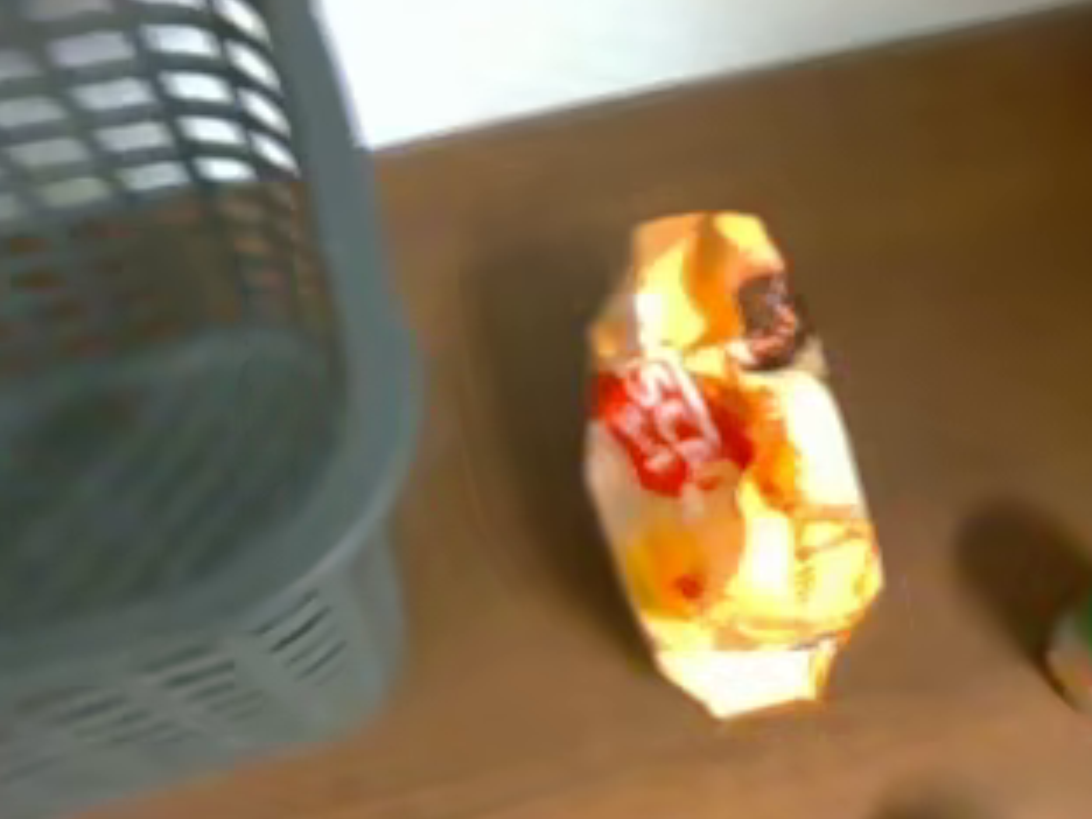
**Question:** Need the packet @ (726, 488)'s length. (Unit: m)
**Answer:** 0.232 m.

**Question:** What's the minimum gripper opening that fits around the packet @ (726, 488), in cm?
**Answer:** 11.4 cm.

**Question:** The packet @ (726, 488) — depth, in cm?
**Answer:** 43.6 cm.

